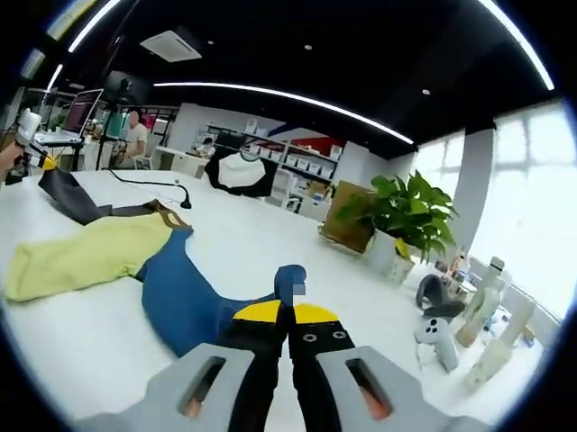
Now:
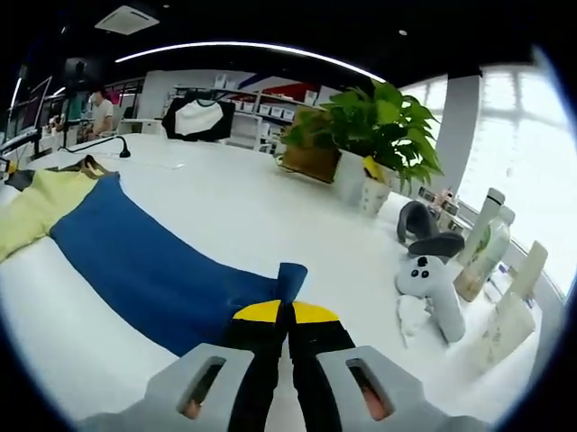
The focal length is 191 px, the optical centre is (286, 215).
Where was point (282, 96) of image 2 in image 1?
[309, 149]
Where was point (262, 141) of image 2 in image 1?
[290, 196]
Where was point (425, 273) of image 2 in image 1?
[435, 329]
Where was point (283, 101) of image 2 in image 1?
[310, 154]
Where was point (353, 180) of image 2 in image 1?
[385, 255]
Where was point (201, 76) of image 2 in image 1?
[233, 117]
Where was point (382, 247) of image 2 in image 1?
[406, 311]
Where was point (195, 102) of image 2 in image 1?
[238, 154]
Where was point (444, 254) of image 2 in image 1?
[450, 315]
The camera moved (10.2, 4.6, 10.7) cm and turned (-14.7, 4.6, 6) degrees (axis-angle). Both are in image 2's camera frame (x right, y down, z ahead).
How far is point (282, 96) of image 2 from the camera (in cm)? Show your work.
In image 1: (309, 149)
Lens distortion: too large to triangulate
Depth ≈ 420.9 cm
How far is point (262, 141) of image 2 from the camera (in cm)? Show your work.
In image 1: (290, 196)
Lens distortion: small
Corrected for the turn = (290, 196) rotated by (14.7, -4.6, -6) degrees = (270, 145)
Disparity in x = 270 − 262 = 8 px, too small to triangulate
Depth ≈ 240.0 cm
